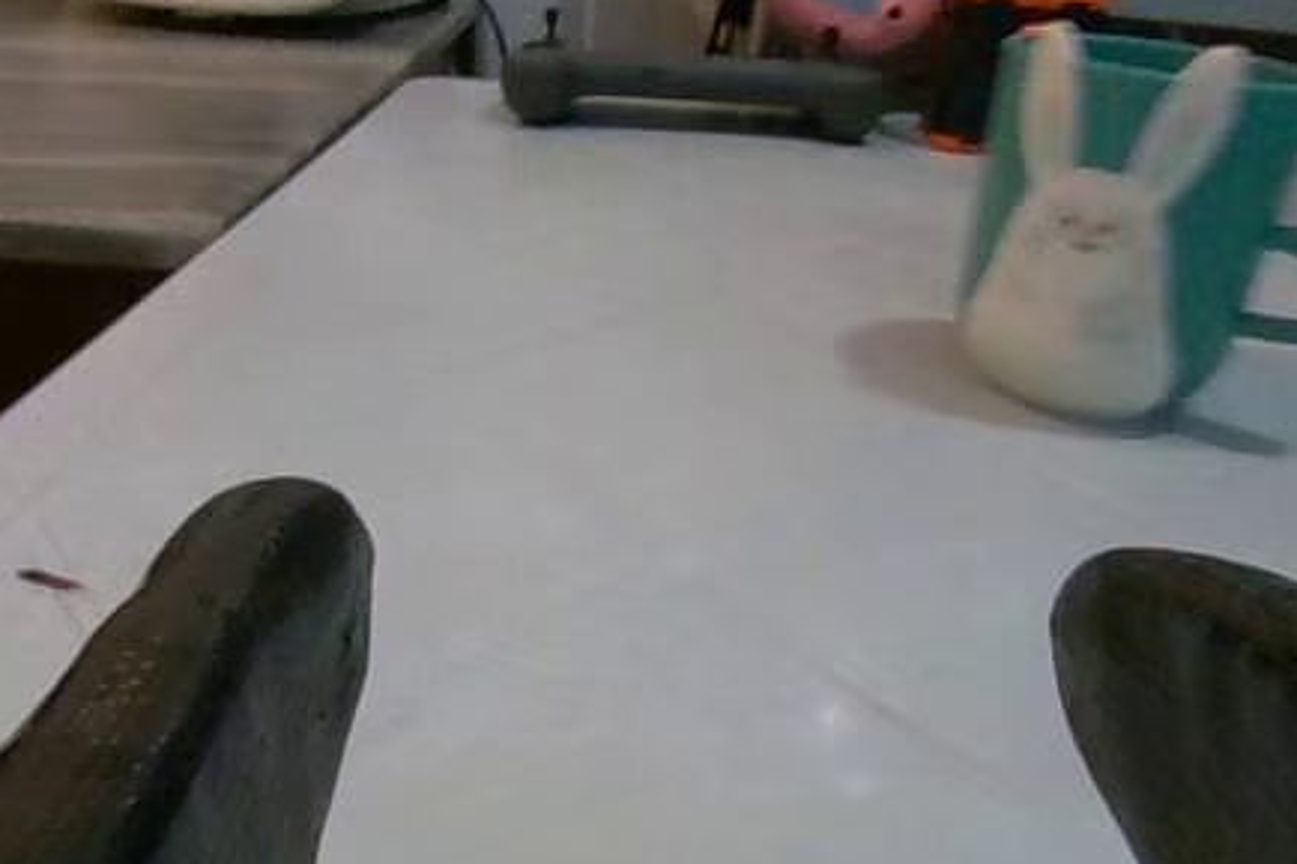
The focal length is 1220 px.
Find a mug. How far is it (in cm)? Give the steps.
Position in the image: (1143, 156)
Edges: (1161, 410), (1224, 47)
Size in the image = √((1224 − 1161)² + (410 − 47)²) = 368 px
Physical size ≈ 9.3 cm
Depth = focal length × physical size ÷ size in the image = 1220 × 9.3 ÷ 368 = 30.8 cm
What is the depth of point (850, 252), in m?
0.465
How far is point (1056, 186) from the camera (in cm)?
30.5
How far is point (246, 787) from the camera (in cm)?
7.2
